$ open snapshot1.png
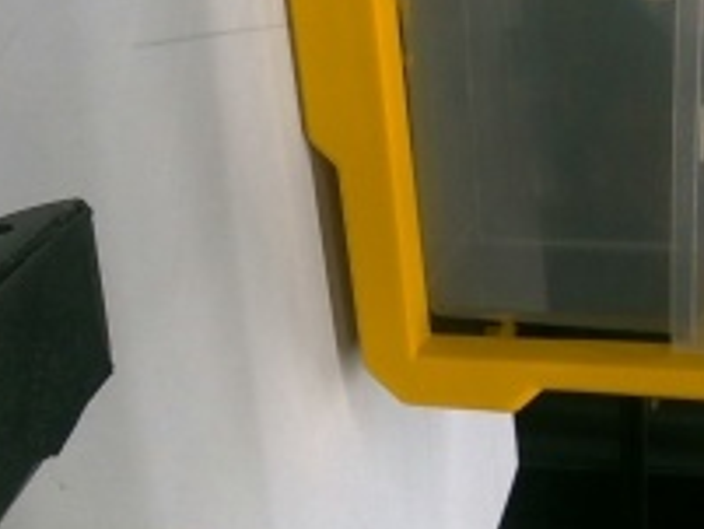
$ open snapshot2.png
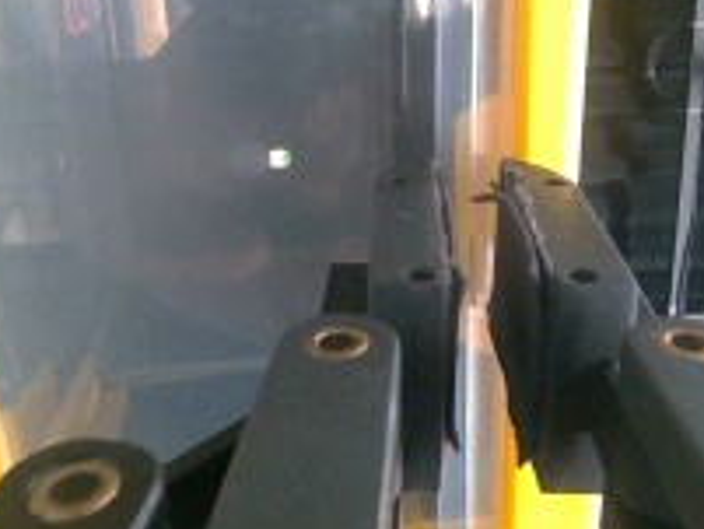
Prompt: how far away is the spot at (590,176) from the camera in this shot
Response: ~2102mm

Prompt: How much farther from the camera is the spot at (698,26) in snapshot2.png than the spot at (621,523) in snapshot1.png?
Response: 632mm

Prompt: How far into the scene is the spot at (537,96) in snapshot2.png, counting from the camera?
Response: ~91mm

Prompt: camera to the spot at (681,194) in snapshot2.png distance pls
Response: ~2116mm

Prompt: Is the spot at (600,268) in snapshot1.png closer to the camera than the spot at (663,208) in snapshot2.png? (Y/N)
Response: Y

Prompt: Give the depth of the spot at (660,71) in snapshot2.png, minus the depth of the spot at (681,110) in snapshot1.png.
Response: 1829mm

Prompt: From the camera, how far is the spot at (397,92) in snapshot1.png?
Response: ~193mm

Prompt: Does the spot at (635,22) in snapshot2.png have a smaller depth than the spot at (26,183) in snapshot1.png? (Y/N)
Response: N

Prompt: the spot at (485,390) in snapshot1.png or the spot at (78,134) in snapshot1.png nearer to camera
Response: The spot at (78,134) in snapshot1.png

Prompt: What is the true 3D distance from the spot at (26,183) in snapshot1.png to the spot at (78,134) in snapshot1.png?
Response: ~14mm

